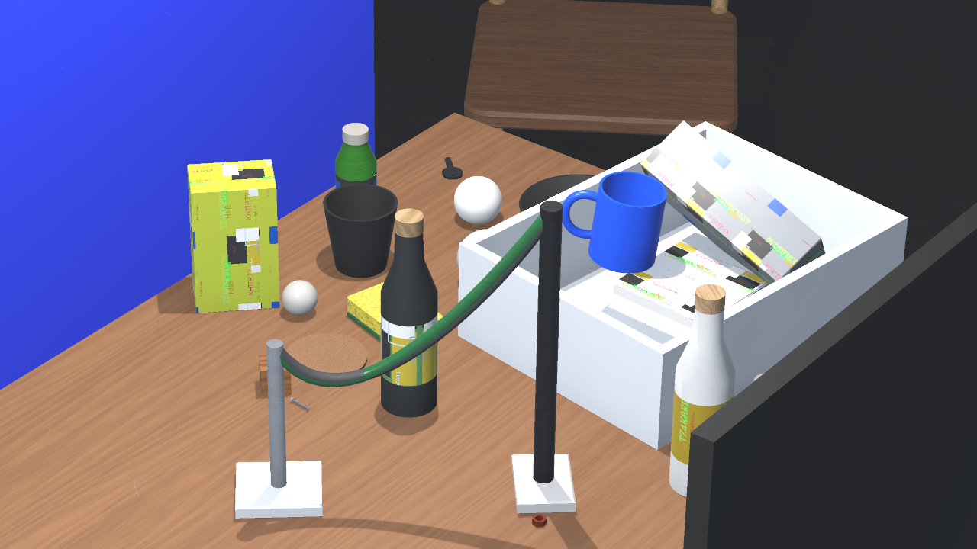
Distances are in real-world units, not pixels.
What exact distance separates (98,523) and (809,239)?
830 mm

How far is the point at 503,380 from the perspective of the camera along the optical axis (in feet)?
10.38

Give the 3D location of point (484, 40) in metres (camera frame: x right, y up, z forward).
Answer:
(-0.007, 0.391, 4.888)

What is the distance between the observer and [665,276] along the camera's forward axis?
3198mm

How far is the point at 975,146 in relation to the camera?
5.54 meters

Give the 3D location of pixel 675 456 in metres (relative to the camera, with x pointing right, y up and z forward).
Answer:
(0.190, -0.185, 2.974)

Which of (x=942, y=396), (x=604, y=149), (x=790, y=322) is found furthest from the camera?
(x=604, y=149)

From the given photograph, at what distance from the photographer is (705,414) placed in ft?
9.61

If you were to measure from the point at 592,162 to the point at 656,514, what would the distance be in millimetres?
2551

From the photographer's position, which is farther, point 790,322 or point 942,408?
point 790,322

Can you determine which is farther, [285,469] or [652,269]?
[652,269]

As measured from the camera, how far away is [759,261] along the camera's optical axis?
3180 mm

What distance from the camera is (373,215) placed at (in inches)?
132.38

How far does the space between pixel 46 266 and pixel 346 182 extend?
1.169 ft

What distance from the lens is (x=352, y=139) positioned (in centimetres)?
334.0

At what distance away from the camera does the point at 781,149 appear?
18.133 feet

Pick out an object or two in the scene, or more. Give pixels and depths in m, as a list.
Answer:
- cup (360,228): 3.288 m

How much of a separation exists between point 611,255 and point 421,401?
0.27m
